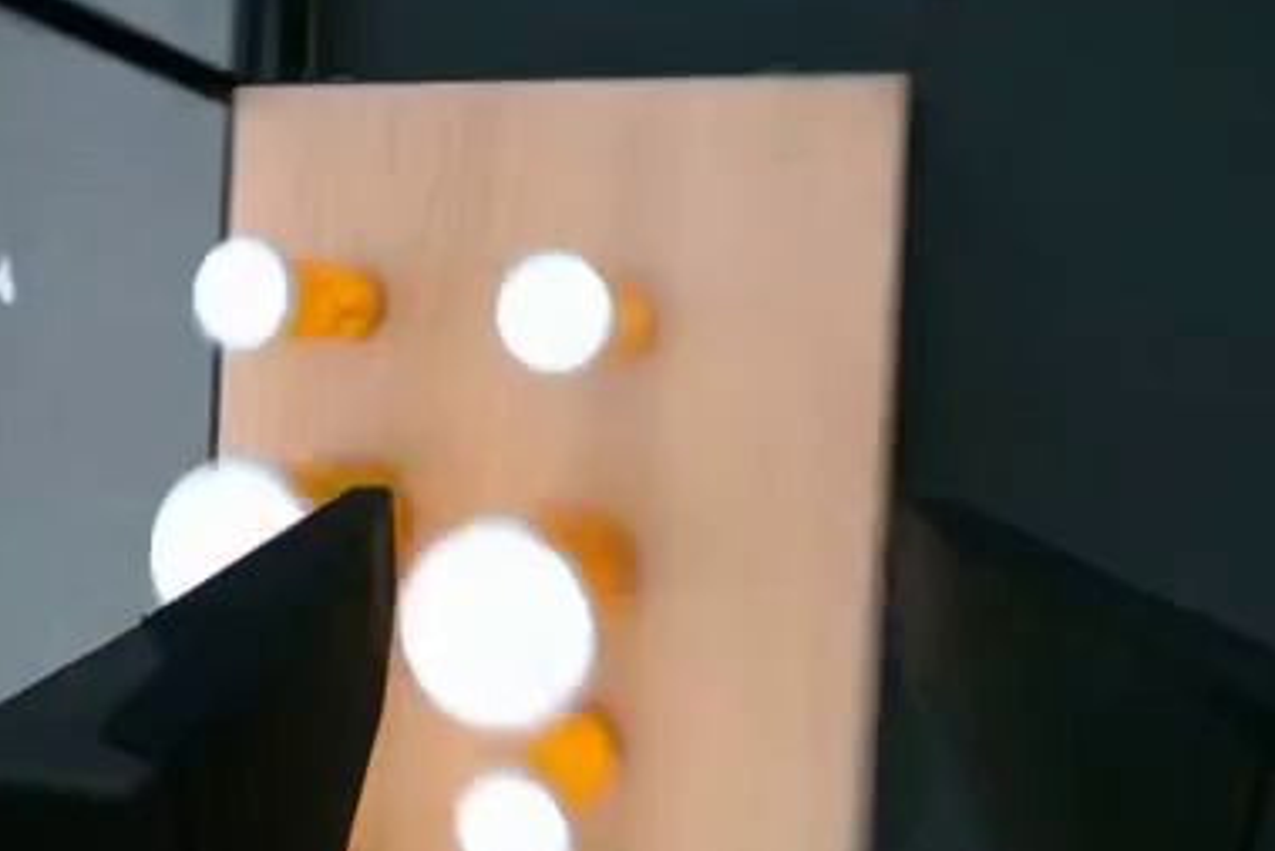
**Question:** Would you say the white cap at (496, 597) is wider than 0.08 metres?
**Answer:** Nope

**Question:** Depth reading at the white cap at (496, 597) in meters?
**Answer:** 0.233

